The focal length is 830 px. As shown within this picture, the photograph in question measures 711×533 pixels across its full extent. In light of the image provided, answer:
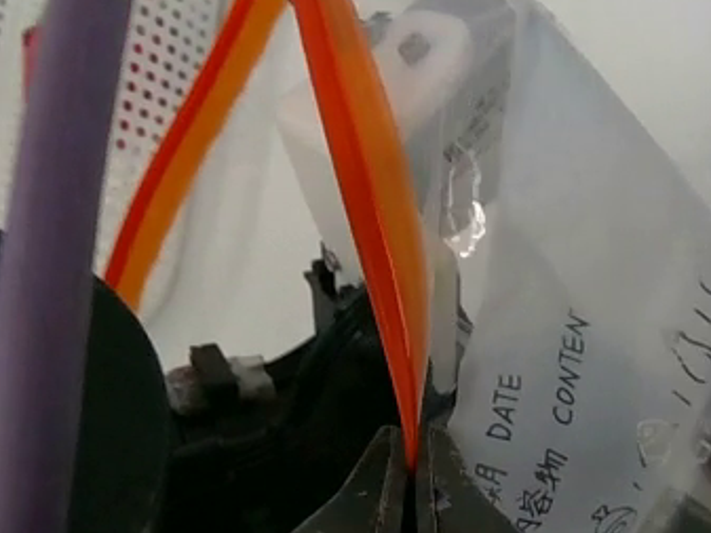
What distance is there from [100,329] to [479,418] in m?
0.07

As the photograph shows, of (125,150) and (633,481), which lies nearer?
(633,481)

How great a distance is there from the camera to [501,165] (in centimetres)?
14.3

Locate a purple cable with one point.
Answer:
[74,178]

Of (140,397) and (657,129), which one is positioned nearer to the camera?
(140,397)

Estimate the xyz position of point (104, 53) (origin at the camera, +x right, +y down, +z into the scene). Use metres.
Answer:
(-0.023, -0.020, 0.081)

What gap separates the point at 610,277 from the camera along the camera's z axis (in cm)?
15.1

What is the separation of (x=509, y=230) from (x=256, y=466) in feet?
0.22

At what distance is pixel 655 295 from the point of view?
15.6 cm

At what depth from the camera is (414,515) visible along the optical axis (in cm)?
10.1

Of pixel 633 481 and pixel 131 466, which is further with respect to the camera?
pixel 633 481

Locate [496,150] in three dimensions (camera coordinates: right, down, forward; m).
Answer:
(0.025, -0.020, 0.144)

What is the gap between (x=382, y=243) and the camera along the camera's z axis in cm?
12.2

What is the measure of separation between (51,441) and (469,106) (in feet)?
0.31

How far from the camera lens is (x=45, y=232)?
0.248 feet

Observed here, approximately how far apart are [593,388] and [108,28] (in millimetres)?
104

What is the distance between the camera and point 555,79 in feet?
0.49

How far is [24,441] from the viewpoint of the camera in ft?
0.24
